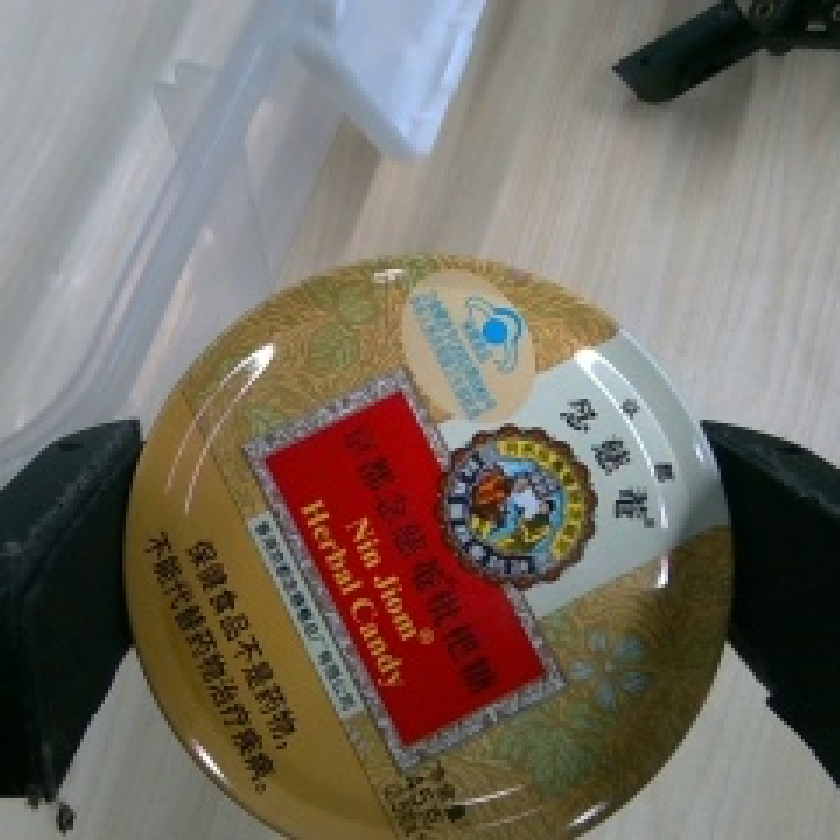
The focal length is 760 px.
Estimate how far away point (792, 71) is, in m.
0.278
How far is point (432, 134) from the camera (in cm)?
20.7
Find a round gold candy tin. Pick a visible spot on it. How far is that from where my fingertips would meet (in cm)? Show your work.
Where the fingertips would meet: at (415, 470), depth: about 11.4 cm
Round gold candy tin: at (428, 565), depth: about 8.2 cm
Ahead = object depth - fingertip depth = 8.2 - 11.4 = -3.2 cm
Right of the fingertips: about -0.1 cm
Down from the fingertips: about 0.8 cm
Straight-line distance = sqrt(ahead^2 + right^2 + down^2) = sqrt((-3.2)^2 + (-0.1)^2 + 0.8^2) = 3.3 cm
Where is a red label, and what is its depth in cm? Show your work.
Location: (428, 621)
Opposite edges: (333, 426), (475, 711)
Apparent span = sqrt((475 - 333)^2 + (711 - 426)^2) = 318 px
Real span: about 3.4 cm
Distance = focal length * real span / apparent span = 760 * 3.4 / 318 = 8.1 cm
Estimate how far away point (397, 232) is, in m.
0.260
